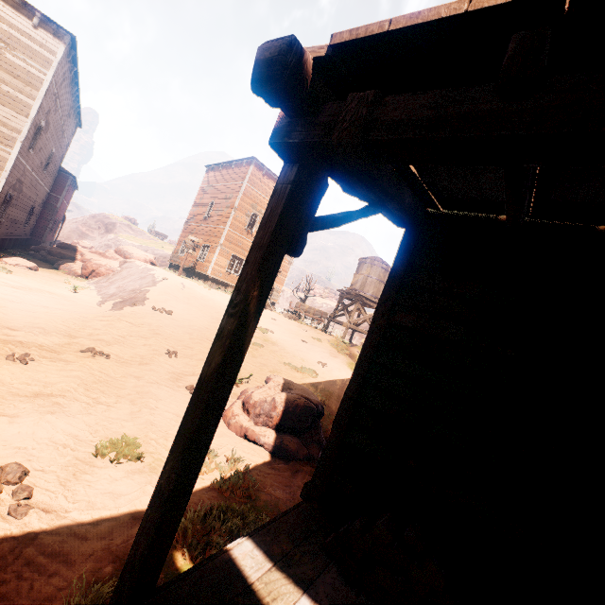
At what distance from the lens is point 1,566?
2.30 meters

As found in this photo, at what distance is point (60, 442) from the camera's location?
3.94 meters

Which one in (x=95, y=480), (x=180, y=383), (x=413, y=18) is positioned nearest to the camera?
(x=413, y=18)

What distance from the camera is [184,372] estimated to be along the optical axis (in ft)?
27.7

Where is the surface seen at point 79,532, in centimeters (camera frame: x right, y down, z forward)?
(-206, 213, 280)

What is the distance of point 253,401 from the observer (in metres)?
6.83

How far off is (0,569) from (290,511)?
222cm

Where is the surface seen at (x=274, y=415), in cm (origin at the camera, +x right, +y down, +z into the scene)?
(-60, 244, 654)

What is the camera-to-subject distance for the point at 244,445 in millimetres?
5832

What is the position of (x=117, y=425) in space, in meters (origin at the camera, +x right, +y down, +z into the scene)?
(-2.97, 1.98, 4.86)

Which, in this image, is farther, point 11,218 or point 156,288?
point 11,218

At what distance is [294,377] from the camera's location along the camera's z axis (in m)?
11.5

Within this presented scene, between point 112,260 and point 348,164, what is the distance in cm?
2406

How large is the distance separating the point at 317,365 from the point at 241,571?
1236 centimetres

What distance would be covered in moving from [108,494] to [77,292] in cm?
1402

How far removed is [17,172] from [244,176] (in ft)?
46.5

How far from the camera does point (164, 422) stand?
18.2 feet

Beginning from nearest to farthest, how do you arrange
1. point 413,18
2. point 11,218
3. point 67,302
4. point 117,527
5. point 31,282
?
point 413,18, point 117,527, point 67,302, point 31,282, point 11,218

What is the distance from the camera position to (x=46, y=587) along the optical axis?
2.27m

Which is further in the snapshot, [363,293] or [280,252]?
[363,293]

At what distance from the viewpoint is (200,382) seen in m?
1.68

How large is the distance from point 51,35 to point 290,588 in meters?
21.6
